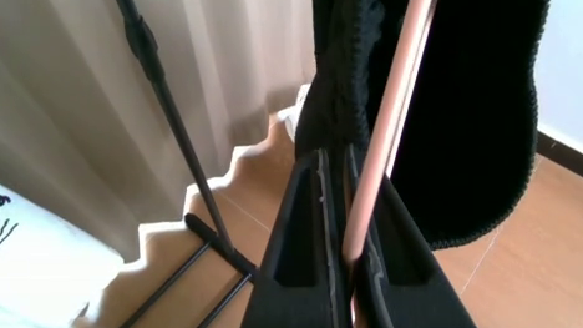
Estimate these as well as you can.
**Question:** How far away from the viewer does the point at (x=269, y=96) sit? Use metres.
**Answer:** About 1.192 m from the camera.

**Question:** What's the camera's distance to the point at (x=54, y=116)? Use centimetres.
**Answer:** About 78.0 cm.

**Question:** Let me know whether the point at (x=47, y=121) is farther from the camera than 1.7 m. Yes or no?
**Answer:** no

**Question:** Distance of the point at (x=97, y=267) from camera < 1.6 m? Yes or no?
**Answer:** yes

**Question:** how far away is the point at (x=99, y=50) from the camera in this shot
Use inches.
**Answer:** Somewhere near 30.2 in.

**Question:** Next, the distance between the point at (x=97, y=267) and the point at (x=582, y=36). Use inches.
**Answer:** That's roughly 52.7 in.

